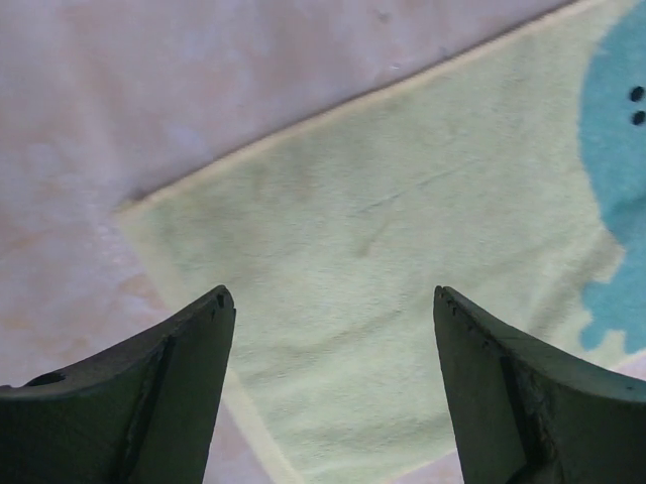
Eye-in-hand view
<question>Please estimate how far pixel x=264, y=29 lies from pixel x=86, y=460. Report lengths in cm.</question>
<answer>About 19.1 cm.</answer>
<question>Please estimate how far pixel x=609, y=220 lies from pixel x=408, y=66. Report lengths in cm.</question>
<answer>About 16.1 cm.</answer>
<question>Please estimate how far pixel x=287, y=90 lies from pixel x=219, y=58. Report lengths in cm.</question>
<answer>About 3.4 cm.</answer>
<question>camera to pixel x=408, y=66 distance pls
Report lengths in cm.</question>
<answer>About 21.7 cm.</answer>
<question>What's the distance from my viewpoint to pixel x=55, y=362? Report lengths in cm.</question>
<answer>About 23.7 cm.</answer>
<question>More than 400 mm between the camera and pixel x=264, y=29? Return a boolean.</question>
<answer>False</answer>
